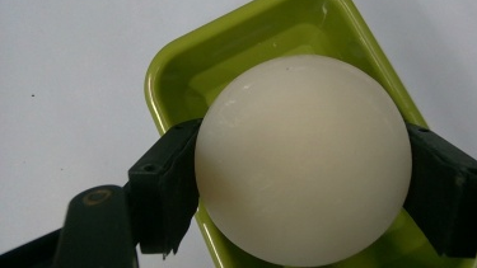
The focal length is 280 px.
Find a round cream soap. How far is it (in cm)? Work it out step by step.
Position in the image: (304, 159)
Endpoints: (195, 160), (410, 160)
Span in pixels = 410 - 195 = 215 px
Physical span ≈ 6.0 cm
Distance from the camera = focal length × physical span / span in pixels = 280 × 6.0 / 215 = 7.8 cm
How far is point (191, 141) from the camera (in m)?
0.081
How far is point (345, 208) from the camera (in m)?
0.072
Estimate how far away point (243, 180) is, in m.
0.074
